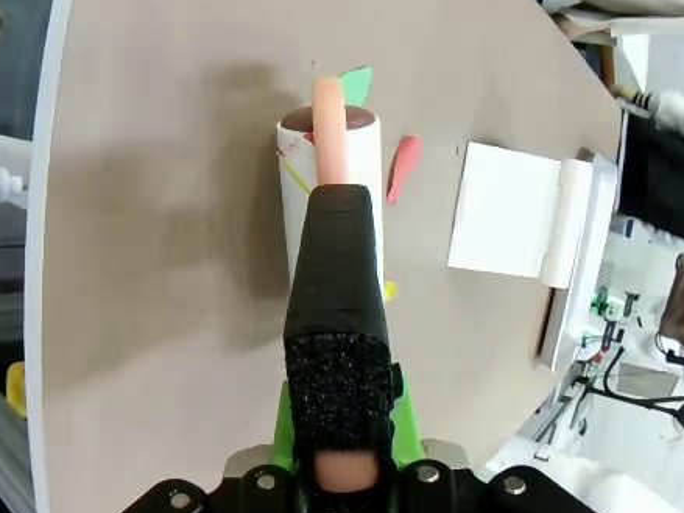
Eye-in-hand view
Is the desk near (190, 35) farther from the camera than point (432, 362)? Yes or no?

no

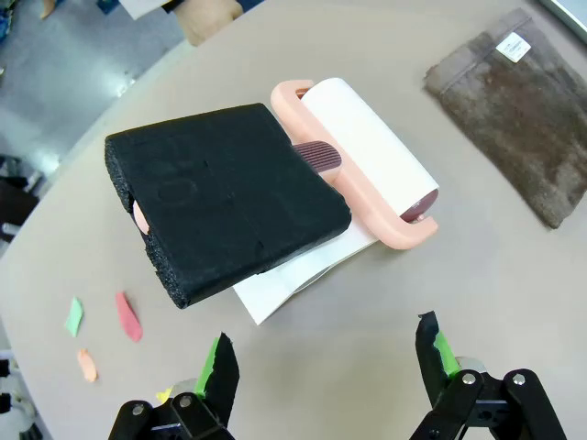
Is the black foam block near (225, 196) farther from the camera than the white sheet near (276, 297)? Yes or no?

no

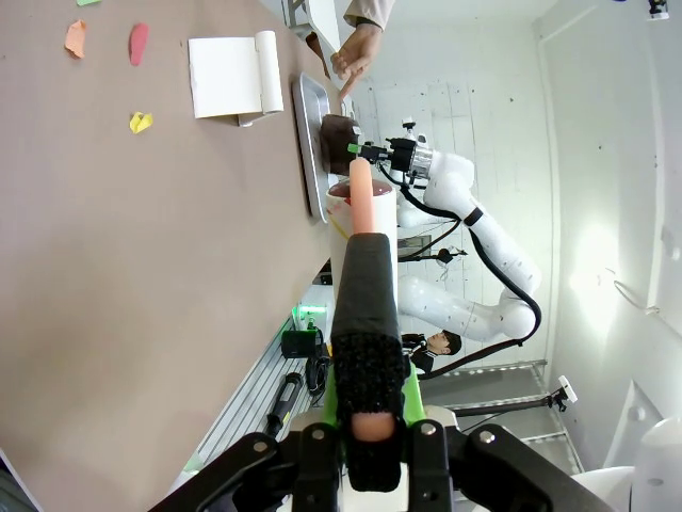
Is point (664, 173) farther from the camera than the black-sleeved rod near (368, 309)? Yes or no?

yes

